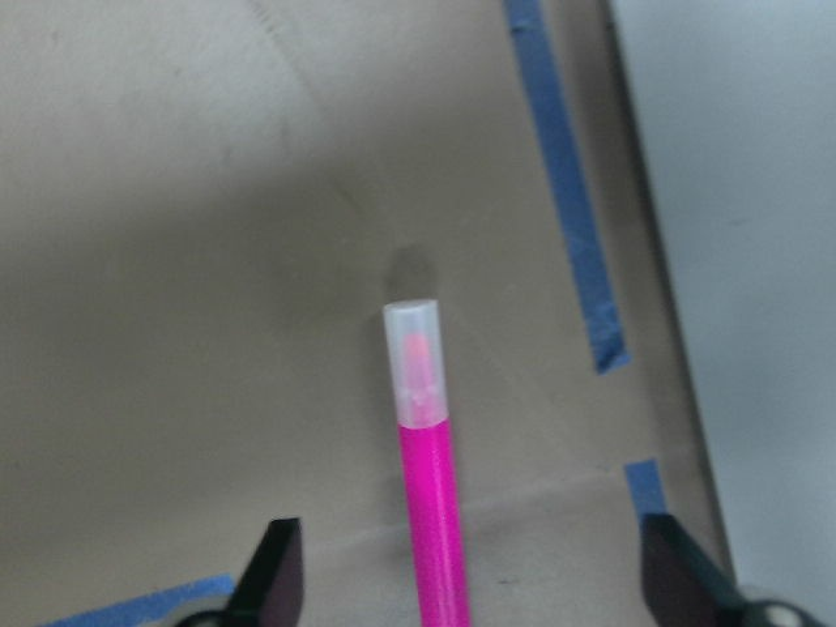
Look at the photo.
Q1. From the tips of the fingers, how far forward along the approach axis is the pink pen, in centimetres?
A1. Approx. 2.1 centimetres

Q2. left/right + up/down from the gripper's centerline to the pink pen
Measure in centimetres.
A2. Left by 1.0 centimetres; up by 0.1 centimetres

